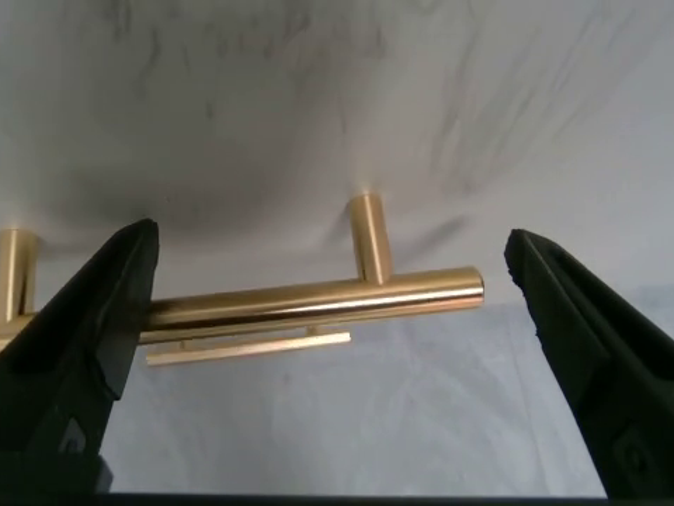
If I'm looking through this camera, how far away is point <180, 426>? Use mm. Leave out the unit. 498
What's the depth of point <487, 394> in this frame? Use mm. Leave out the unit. 578
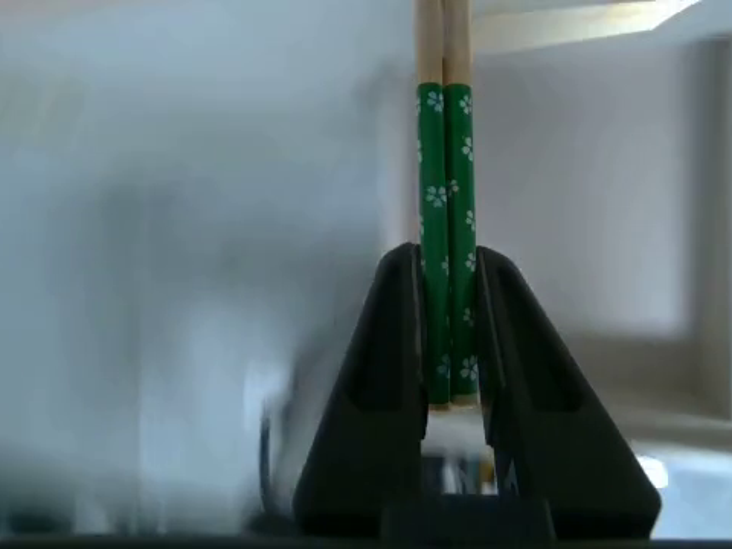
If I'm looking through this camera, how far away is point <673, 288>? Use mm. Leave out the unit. 567
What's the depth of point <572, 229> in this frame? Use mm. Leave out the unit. 609
